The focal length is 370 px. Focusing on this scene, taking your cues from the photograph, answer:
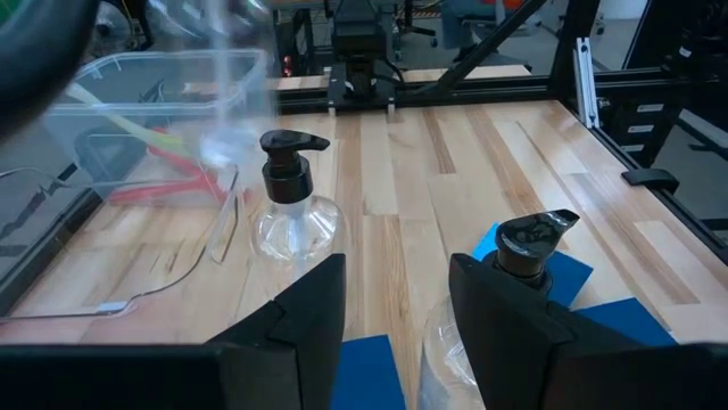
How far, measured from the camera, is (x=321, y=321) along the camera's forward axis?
0.072 meters

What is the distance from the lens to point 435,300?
1.121 feet

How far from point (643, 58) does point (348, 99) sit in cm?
254.4

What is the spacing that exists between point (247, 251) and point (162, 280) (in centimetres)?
8.9

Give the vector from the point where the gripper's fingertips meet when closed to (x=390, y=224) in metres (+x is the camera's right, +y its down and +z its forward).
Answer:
(0.018, 0.000, 0.313)

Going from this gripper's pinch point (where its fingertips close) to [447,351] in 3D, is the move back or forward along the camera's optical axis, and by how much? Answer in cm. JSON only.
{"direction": "forward", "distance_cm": 6.9}

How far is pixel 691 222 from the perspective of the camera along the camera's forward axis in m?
0.396

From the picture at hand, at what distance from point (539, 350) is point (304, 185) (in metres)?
0.198

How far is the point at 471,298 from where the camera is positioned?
3.51 inches

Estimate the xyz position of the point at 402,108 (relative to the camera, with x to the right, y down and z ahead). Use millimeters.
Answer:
(63, -175, 651)

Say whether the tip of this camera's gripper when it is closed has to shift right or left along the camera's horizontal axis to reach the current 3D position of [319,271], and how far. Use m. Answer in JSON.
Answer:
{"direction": "left", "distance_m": 0.022}

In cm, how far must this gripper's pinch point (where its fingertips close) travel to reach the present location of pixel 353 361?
19.8

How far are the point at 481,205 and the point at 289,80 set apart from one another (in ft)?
1.691

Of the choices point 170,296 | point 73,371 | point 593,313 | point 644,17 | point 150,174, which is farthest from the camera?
point 644,17

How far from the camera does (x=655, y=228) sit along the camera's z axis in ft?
1.294

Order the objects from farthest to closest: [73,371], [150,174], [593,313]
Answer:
1. [150,174]
2. [593,313]
3. [73,371]

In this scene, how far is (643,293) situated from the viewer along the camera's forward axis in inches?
13.07

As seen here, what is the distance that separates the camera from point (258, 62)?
0.440 m

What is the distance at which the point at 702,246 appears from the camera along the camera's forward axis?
371mm

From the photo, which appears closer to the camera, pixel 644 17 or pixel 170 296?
pixel 170 296

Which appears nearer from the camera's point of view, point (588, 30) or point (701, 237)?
point (701, 237)

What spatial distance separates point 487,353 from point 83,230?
0.517 m

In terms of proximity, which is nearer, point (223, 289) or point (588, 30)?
point (223, 289)

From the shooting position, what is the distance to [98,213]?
466 mm

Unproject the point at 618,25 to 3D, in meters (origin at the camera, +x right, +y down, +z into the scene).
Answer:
(2.379, -1.722, 3.438)

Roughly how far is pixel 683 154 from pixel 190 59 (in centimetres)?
228.2

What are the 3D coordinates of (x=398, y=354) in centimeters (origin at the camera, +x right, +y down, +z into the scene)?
(2.6, 12.0, 30.1)
